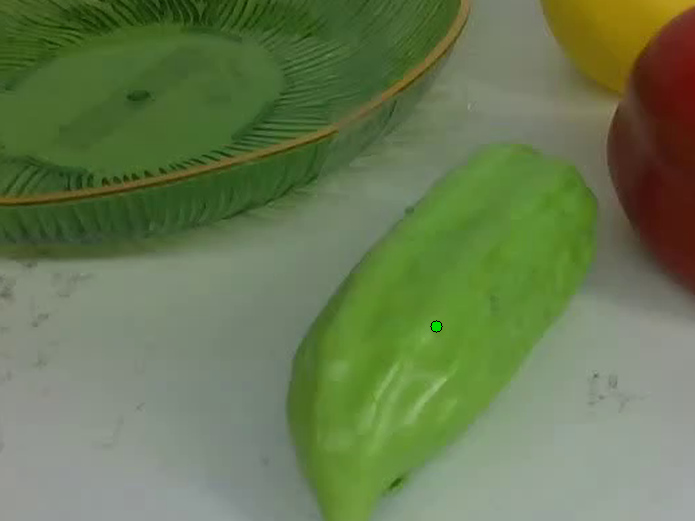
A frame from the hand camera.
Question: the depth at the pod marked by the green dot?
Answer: The range from the camera to the pod marked by the green dot is 27.6 cm.

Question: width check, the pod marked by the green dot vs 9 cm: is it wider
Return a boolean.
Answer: false

